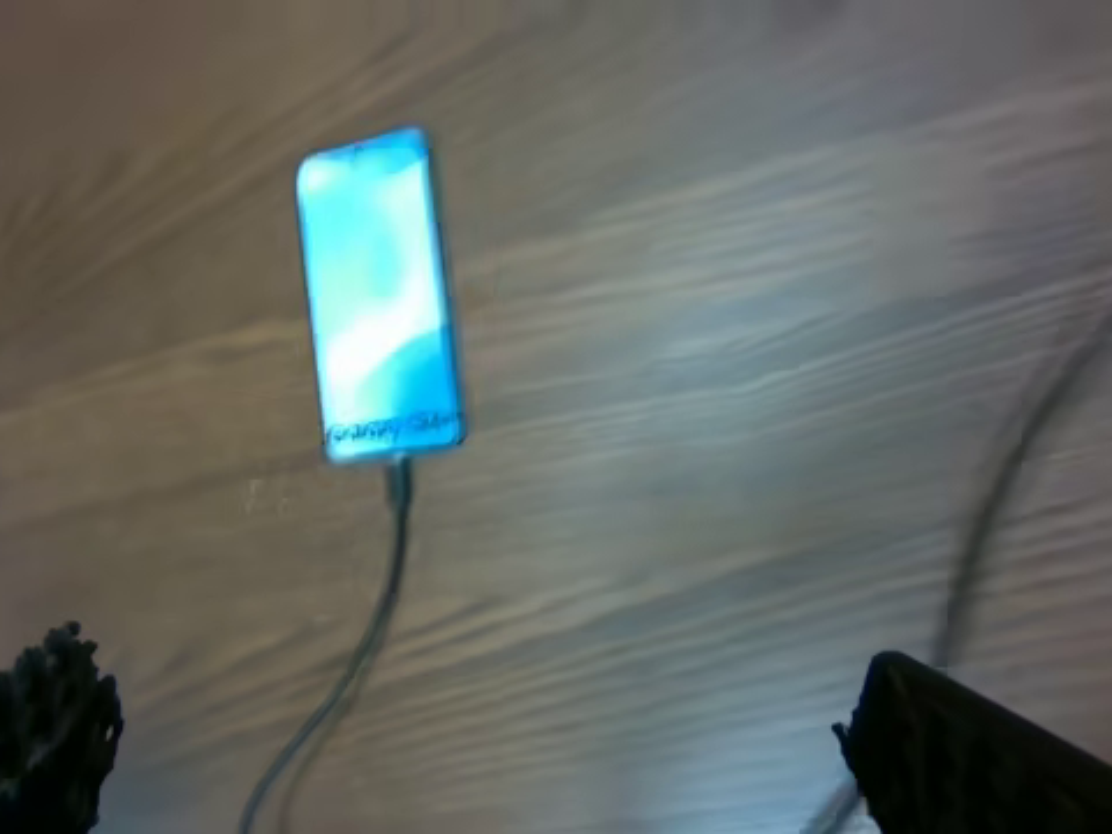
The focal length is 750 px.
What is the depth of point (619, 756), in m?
0.343
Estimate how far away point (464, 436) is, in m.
0.367
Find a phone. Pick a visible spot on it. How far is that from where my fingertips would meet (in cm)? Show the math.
Where the fingertips would meet: at (494, 690), depth ~ 9.5 cm
Phone: at (367, 200), depth ~ 37.8 cm
Ahead = object depth - fingertip depth = 37.8 - 9.5 = 28.3 cm
Right of the fingertips ~ -6.5 cm
Down from the fingertips ~ -14.2 cm
Total distance = sqrt(ahead**2 + right**2 + down**2) = sqrt(28.3**2 + (-6.5)**2 + (-14.2)**2) = 32.3 cm
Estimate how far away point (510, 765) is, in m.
0.359
